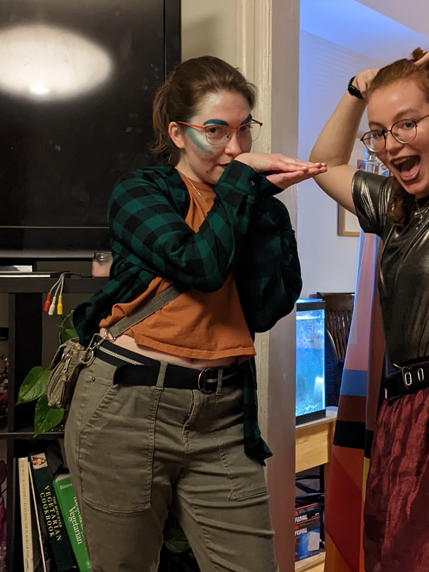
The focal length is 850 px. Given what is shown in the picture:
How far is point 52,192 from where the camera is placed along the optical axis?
2274mm

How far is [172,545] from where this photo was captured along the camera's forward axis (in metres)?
2.17

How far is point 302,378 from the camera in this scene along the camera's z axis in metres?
3.53

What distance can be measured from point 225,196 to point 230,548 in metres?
0.66

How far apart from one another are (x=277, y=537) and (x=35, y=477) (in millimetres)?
673

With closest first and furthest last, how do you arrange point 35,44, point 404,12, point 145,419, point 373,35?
point 145,419, point 35,44, point 404,12, point 373,35

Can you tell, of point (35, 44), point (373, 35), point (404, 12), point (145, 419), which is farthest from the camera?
point (373, 35)

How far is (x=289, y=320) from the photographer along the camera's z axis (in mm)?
2357

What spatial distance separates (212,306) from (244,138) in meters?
0.34

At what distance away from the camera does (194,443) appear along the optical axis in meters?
1.62

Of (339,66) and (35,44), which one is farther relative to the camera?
(339,66)

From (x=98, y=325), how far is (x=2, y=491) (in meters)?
0.79

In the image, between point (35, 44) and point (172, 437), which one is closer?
point (172, 437)

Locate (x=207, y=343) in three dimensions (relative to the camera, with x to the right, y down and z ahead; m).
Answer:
(-0.01, 0.11, 1.62)

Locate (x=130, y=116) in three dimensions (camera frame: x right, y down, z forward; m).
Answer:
(-0.22, -0.45, 2.27)

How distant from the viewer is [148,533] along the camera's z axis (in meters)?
1.66

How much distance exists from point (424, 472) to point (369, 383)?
114cm

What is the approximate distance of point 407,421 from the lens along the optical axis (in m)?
1.35

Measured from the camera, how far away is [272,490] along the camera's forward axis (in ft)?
7.57

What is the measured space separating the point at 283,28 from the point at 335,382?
228 cm

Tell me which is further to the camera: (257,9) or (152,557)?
(257,9)

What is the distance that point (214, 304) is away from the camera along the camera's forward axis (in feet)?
5.40

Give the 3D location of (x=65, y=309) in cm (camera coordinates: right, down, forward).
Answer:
(-46, 7, 267)
